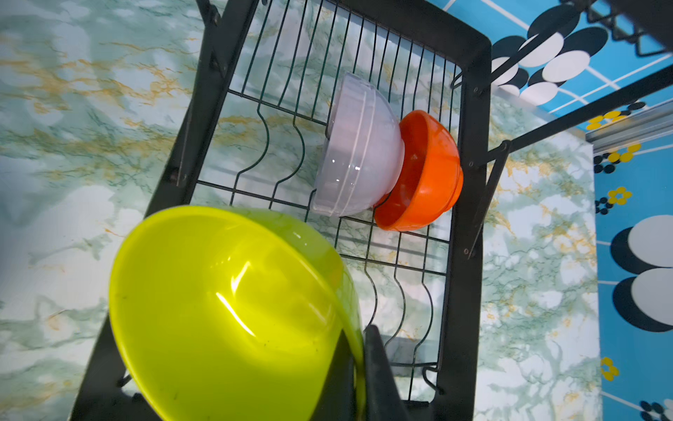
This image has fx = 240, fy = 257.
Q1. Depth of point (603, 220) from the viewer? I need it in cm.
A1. about 43.5 cm

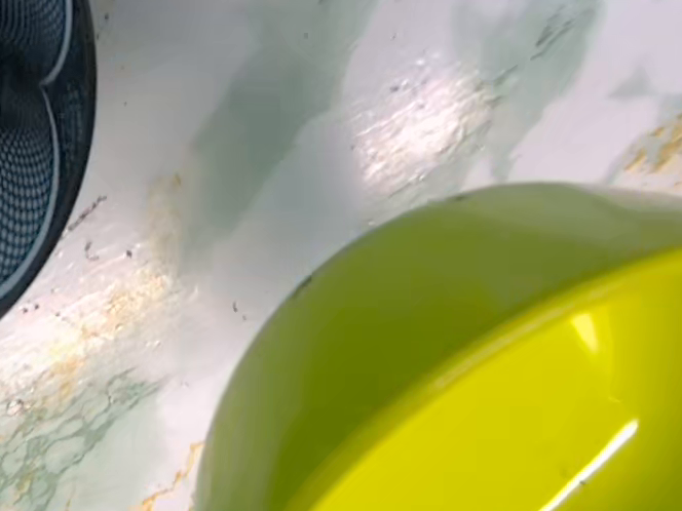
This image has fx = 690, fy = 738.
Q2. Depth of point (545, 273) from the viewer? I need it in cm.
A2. about 8.1 cm

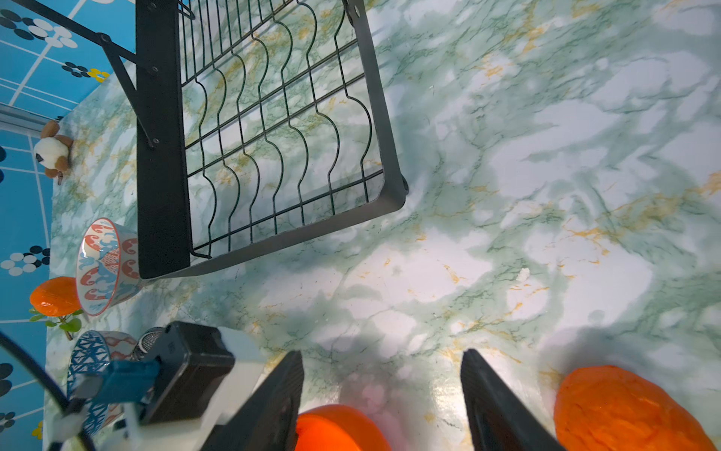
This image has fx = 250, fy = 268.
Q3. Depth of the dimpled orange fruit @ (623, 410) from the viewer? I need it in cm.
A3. about 12.3 cm

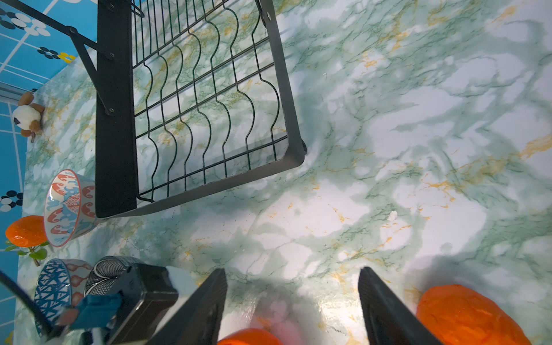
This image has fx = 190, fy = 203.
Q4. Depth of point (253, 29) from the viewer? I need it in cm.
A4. about 27.8 cm

